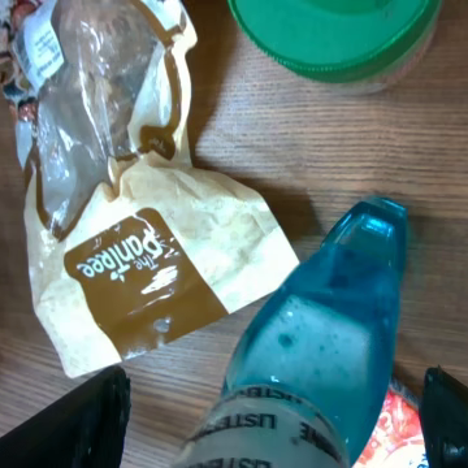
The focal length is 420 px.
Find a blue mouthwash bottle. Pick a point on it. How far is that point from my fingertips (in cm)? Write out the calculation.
Where the fingertips would meet: pixel (273, 387), depth ~ 9.5 cm
Blue mouthwash bottle: pixel (291, 420), depth ~ 7.7 cm
Forward = object depth - fingertip depth = 7.7 - 9.5 = -1.8 cm
Right of the fingertips ~ 0.3 cm
Down from the fingertips ~ 0.0 cm
Total distance = sqrt(forward**2 + right**2 + down**2) = sqrt((-1.8)**2 + 0.3**2 + 0.0**2) = 1.8 cm
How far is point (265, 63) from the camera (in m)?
0.21
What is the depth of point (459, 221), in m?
0.20
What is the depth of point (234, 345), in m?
0.26
